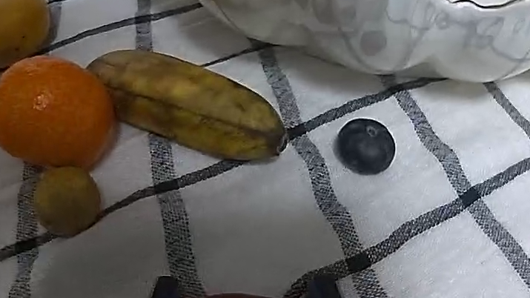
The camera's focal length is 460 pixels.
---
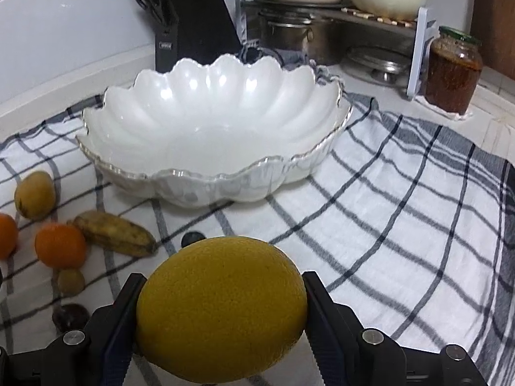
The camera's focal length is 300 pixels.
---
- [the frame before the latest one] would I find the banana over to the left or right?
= left
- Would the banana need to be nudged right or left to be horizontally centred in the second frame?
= right
